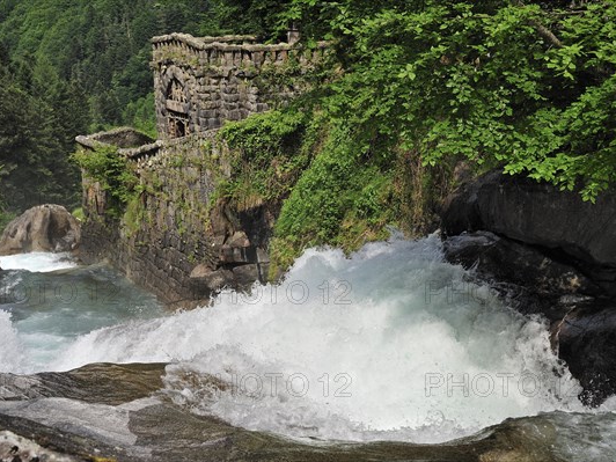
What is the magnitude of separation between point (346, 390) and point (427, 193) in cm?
618

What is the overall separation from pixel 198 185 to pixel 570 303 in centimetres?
1233

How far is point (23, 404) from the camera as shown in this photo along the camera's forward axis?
7976 millimetres

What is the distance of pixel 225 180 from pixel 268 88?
4.16 meters

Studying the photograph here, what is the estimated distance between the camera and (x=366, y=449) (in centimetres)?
750

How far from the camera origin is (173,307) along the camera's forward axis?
69.5 feet

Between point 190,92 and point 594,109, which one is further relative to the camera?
point 190,92

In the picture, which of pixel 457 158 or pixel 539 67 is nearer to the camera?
pixel 539 67

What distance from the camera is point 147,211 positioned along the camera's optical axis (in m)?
23.2

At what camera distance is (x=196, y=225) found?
67.9ft

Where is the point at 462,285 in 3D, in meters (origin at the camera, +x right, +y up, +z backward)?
(2.50, -0.88, -12.00)

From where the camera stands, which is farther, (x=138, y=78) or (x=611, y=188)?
(x=138, y=78)

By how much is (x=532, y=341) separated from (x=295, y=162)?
417 inches

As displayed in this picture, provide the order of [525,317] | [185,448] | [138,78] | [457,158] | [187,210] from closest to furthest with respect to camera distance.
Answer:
[185,448] → [525,317] → [457,158] → [187,210] → [138,78]

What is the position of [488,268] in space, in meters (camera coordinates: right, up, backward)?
(2.90, -0.60, -11.96)

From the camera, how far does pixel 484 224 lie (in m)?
12.1

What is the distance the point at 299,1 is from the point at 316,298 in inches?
207

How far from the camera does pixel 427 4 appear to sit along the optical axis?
10.2m

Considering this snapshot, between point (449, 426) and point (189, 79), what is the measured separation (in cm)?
1798

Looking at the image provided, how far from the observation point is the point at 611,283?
10.1 m

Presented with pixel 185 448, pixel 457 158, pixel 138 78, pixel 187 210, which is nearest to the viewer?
pixel 185 448

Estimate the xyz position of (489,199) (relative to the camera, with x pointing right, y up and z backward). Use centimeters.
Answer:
(290, 50, -1189)

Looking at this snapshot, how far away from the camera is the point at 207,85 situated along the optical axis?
2348 cm
